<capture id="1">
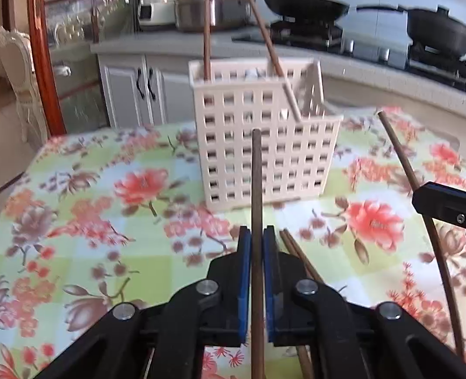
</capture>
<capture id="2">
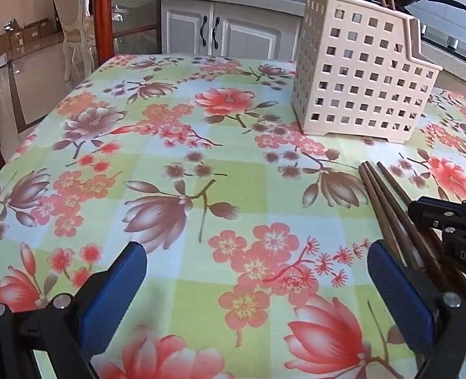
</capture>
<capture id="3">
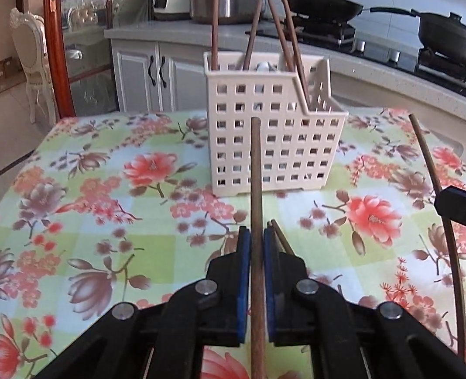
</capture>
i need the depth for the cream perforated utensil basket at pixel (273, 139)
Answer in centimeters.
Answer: 27.2
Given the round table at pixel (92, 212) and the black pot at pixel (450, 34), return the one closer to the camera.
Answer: round table
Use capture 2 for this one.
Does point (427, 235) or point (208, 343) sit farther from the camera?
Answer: point (427, 235)
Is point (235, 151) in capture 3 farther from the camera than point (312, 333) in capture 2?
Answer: Yes
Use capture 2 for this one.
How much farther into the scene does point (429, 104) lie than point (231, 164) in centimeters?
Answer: 15.1
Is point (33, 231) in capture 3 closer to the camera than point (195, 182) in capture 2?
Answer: No
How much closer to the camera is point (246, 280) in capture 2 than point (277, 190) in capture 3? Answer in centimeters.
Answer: 16.5
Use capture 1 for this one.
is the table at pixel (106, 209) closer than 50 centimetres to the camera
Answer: Yes
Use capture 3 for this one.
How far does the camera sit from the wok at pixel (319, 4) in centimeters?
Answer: 65.6
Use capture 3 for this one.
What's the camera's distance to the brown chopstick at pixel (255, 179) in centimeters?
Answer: 15.6
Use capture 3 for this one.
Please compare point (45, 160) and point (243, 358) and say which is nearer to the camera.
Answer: point (243, 358)
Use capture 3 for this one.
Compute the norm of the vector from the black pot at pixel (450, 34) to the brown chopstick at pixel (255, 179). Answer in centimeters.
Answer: 79.9
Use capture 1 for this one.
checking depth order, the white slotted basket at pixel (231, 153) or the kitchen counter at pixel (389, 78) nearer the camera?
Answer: white slotted basket
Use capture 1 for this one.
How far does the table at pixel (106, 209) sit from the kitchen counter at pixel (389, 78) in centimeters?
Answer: 60.6
